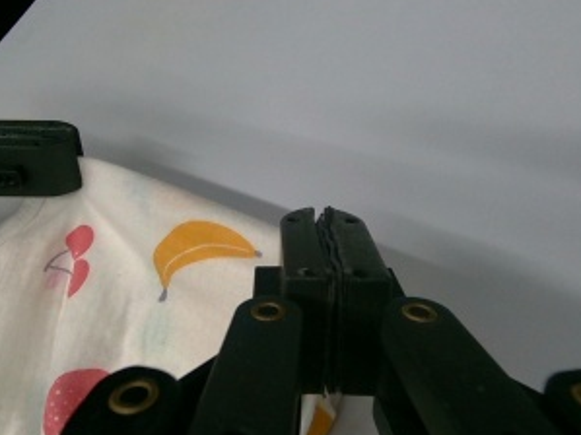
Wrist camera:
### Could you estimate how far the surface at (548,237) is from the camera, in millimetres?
128 mm or so.

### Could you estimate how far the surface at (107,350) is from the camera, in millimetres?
141 mm or so.

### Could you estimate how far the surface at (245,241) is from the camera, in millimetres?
139 mm or so.

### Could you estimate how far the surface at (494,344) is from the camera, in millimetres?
120 mm or so.

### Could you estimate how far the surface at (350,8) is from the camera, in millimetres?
216 mm or so.

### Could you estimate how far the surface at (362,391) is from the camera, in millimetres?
79 mm or so.

